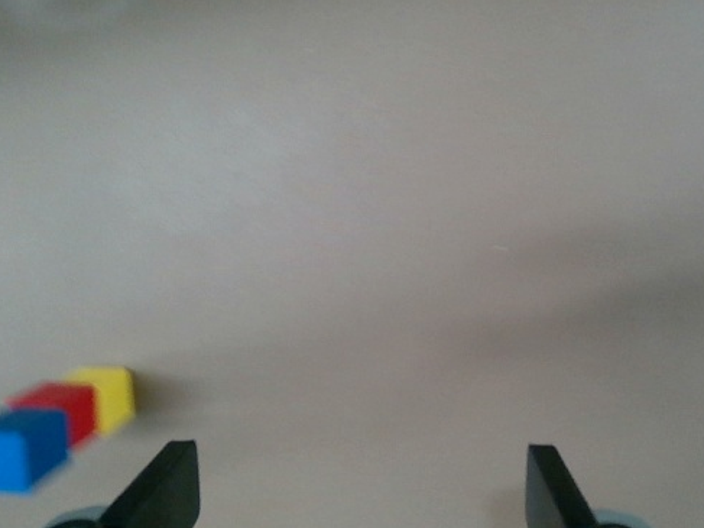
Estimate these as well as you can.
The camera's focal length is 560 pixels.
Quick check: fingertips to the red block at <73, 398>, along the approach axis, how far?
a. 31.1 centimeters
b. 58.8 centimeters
a.
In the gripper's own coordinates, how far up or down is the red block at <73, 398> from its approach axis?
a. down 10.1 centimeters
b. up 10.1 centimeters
a.
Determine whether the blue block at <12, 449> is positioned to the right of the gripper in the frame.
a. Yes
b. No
b.
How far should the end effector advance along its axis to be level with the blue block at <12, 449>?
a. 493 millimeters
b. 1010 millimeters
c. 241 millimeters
c.
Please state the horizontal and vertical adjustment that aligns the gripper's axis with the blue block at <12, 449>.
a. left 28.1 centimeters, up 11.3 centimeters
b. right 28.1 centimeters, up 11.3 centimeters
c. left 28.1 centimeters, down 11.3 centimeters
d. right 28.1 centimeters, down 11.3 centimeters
c.
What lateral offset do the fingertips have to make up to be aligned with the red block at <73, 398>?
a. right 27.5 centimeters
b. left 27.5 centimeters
b.
